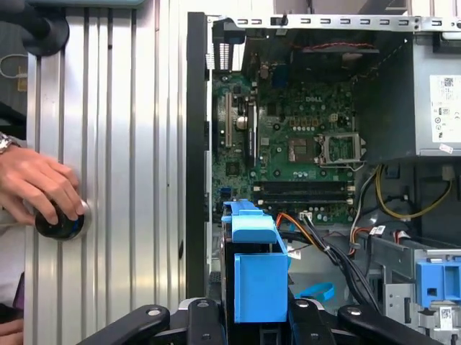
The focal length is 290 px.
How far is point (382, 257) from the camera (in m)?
0.375
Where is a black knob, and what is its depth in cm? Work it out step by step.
Pixel: (62, 223)
Opposite edges: (52, 238), (62, 212)
Size in the image = √((62 - 52)² + (238 - 212)²) = 28 px
Actual size ≈ 4.3 cm
Depth = focal length × actual size / size in the image = 290 × 4.3 / 28 = 44.5 cm
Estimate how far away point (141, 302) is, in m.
0.464
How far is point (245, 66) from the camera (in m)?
0.432
